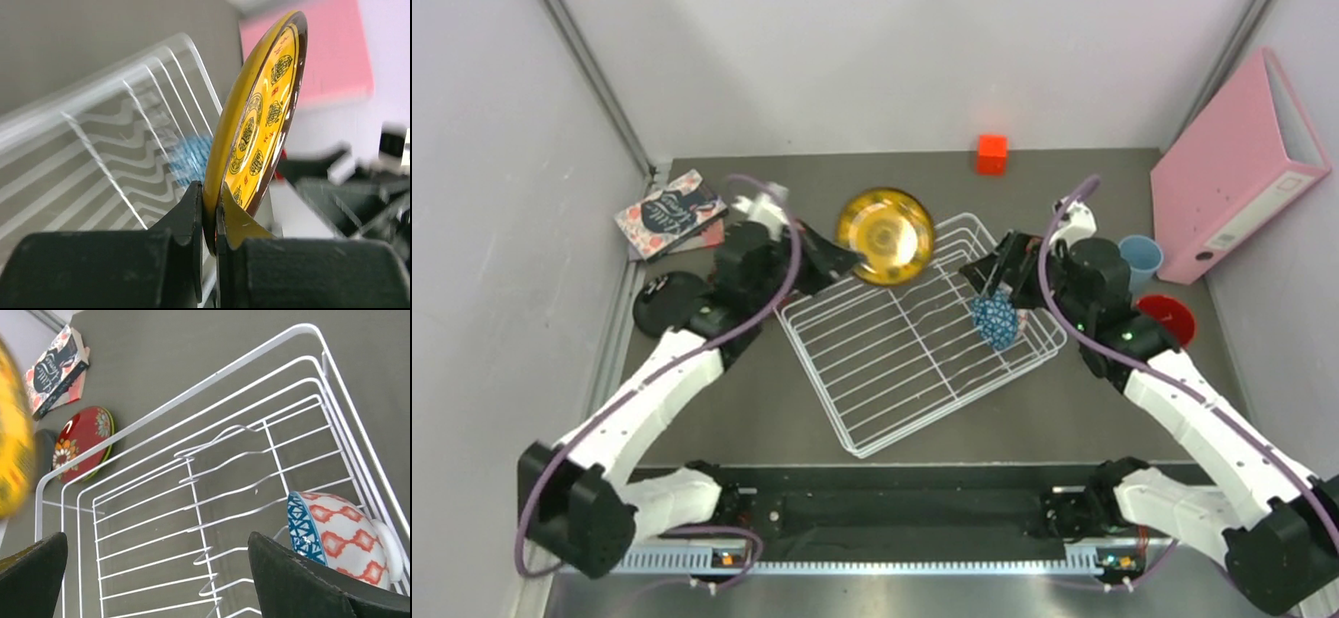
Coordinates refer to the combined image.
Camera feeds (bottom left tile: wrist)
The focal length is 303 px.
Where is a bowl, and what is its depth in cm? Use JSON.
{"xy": [337, 536], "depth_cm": 19.5}
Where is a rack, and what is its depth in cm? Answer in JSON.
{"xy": [188, 487], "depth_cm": 42.8}
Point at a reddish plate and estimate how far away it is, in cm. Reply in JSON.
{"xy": [81, 442], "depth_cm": 58.4}
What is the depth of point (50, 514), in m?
0.61
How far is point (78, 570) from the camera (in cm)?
52.4
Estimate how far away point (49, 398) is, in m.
0.69
